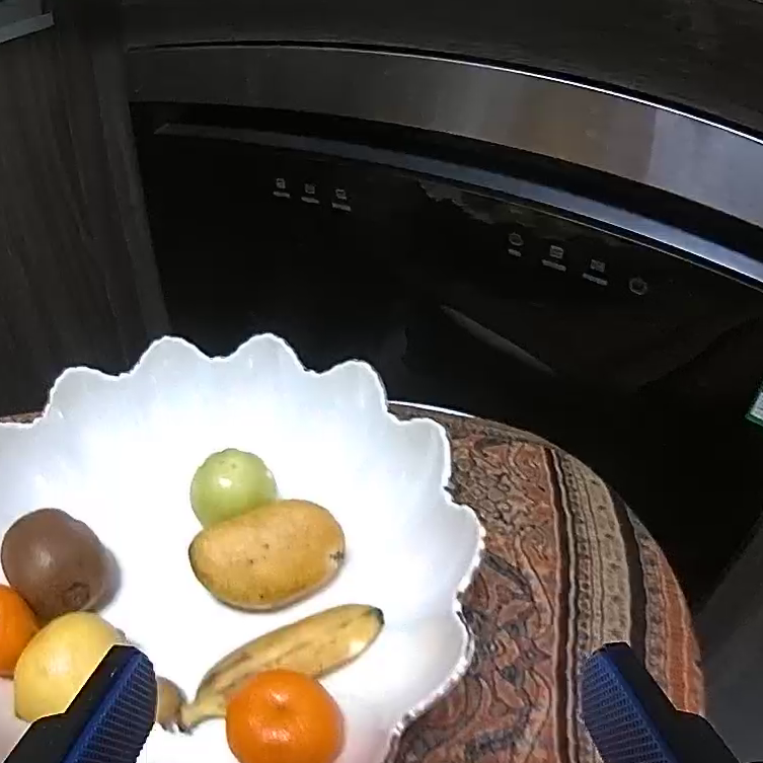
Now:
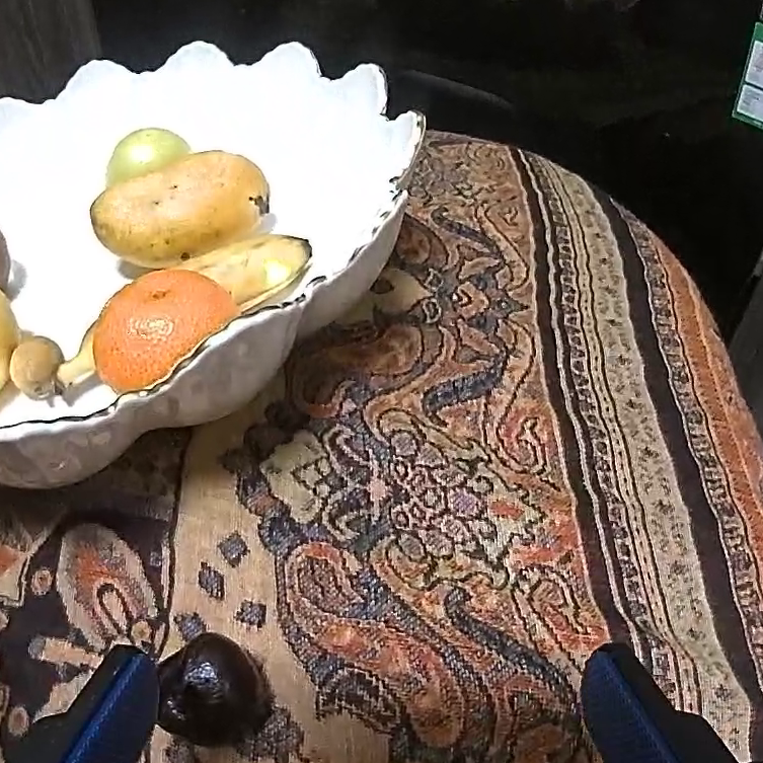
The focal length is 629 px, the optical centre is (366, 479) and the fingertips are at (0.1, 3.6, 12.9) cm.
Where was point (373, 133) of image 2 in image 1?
[440, 508]
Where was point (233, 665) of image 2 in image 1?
out of view
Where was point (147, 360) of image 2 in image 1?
out of view
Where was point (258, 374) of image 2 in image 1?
out of view
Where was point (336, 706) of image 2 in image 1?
out of view
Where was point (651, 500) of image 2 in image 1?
out of view
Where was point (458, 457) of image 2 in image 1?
out of view
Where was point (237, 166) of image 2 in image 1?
[319, 524]
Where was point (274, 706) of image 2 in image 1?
out of view
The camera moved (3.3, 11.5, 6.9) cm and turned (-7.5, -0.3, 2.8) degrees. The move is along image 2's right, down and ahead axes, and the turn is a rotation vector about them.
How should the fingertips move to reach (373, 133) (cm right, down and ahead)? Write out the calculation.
Same point in image 1: (440, 508)
Lens distortion: too large to triangulate
Depth ≈ 22.8 cm
Right of the camera ≈ 0.3 cm
Down from the camera ≈ -14.1 cm
From the fingertips = (right, down, depth) − fingertips = (0.3, -14.1, 22.8) − (0.1, 3.6, 12.9) = (0.2, -17.7, 9.9) cm
Between the fingers? no
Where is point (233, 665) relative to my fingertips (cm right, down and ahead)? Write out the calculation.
Same point in image 1: out of view, so can't triangulate
Depth ≈ 14.5 cm
Right of the camera ≈ -3.2 cm
Down from the camera ≈ 4.5 cm
From the fingertips = (right, down, depth) − fingertips = (-3.2, 4.5, 14.5) − (0.1, 3.6, 12.9) = (-3.3, 0.9, 1.6) cm
Between the fingers? maybe
